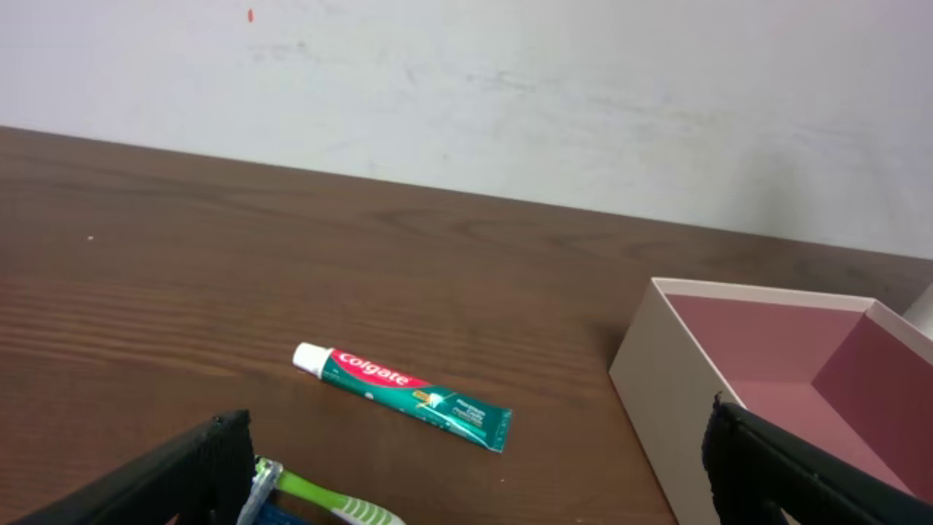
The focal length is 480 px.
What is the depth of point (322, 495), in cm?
24.1
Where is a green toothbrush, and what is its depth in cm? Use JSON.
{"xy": [293, 483], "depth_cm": 24.4}
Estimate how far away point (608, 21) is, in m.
0.510
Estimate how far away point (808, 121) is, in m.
0.585
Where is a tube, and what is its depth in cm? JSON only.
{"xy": [474, 420], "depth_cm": 29.6}
